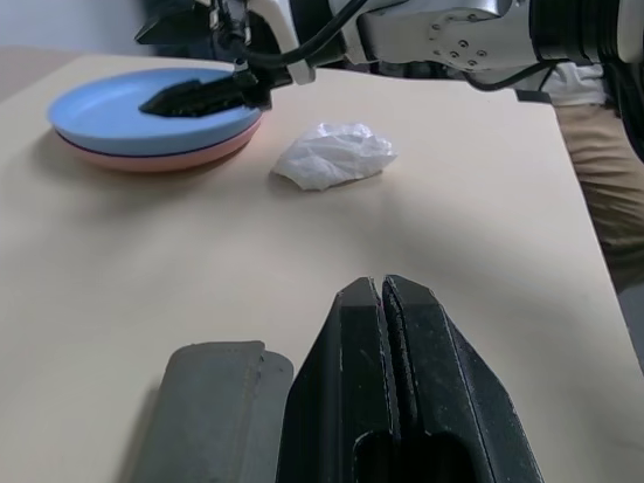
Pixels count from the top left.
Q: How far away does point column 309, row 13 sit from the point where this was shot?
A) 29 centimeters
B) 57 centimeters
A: A)
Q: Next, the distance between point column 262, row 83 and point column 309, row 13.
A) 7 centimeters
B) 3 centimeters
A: A)
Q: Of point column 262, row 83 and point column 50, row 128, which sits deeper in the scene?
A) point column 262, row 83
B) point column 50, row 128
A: B)
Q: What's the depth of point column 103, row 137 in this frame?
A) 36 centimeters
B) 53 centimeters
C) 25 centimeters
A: A)
